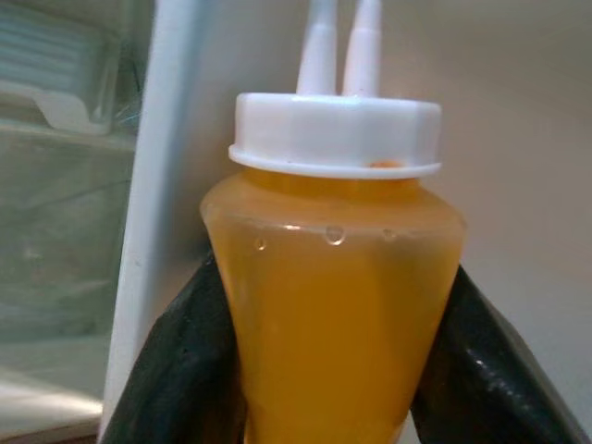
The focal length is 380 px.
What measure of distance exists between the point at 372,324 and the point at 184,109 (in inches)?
1.92

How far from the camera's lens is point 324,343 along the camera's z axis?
58 millimetres

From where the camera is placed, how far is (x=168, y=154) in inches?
2.70

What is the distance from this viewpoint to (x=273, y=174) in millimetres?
61

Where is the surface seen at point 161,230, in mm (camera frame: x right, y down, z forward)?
(-26, 2, 72)

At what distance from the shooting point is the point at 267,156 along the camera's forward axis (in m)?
0.061

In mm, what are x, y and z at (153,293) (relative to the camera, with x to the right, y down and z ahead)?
(-29, 15, 75)

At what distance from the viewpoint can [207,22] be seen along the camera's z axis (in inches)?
2.51

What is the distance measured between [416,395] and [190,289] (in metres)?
0.046

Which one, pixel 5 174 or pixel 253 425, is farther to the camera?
pixel 5 174

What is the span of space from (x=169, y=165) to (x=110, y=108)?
0.704ft

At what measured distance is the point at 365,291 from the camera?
0.056m

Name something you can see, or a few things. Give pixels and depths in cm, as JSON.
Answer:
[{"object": "white twin-nozzle cap", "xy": [335, 134], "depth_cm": 5.7}]

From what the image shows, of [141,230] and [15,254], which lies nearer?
[141,230]

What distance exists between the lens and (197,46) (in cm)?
6.4

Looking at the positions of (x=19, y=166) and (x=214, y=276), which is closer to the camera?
(x=214, y=276)

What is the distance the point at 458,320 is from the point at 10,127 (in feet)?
0.925

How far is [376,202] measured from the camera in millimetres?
60
